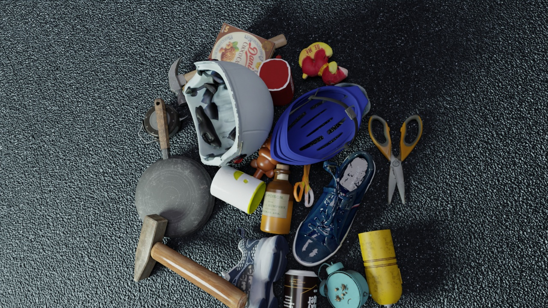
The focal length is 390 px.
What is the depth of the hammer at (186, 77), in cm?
103.7
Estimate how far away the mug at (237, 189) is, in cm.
92.3
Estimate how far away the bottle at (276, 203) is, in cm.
90.0
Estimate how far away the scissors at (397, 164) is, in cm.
92.5
